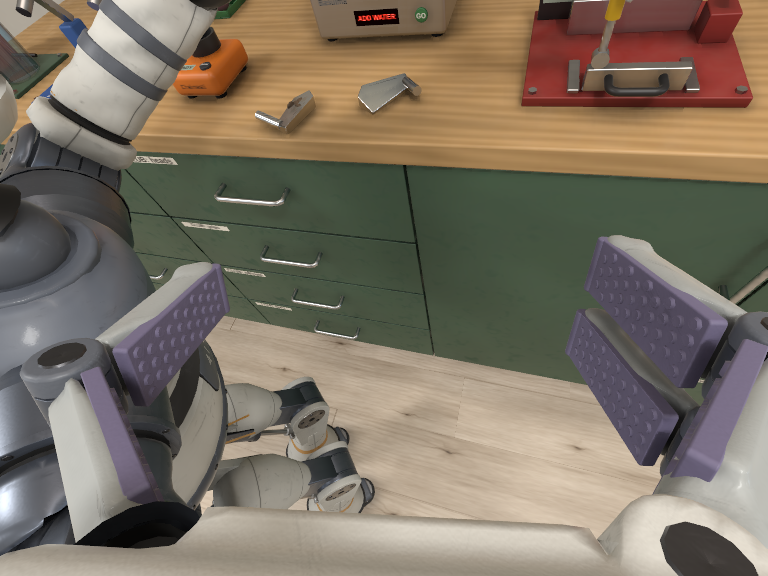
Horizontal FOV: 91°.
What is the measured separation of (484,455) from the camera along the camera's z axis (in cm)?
112.1

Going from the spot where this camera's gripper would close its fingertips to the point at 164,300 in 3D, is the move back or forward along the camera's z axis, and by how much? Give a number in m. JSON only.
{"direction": "back", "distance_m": 0.026}

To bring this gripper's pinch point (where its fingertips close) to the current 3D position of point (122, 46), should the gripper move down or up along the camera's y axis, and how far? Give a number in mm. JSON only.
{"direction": "up", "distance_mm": 246}

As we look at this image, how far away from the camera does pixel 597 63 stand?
47.0 cm

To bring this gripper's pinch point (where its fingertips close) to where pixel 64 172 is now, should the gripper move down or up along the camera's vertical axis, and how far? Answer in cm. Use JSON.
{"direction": "up", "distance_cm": 11.5}

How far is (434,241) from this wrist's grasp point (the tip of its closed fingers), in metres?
0.596

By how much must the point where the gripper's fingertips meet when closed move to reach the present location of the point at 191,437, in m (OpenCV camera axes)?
(-0.198, 0.149, 0.251)

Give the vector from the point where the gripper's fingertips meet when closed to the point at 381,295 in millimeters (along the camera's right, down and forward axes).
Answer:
(-12, 18, 828)

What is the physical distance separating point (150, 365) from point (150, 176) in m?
0.839

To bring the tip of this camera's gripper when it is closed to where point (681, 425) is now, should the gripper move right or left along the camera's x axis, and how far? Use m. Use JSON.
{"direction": "right", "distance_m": 0.065}

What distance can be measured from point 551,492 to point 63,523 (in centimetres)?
114.4

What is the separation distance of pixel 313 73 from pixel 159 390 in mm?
709

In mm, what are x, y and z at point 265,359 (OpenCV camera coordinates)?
(-440, 265, 1411)

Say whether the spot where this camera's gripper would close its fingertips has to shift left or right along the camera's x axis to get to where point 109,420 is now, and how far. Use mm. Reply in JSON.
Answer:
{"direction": "left", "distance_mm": 55}

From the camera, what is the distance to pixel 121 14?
1.234 ft

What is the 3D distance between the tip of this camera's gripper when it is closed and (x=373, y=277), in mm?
761

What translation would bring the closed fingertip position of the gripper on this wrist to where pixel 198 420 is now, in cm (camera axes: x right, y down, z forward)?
(-19.7, 13.5, 26.2)

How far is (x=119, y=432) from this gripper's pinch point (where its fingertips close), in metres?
0.086

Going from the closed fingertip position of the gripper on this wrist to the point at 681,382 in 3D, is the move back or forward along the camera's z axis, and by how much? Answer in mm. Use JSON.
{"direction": "back", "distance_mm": 47}

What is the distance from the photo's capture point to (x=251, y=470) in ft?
2.070
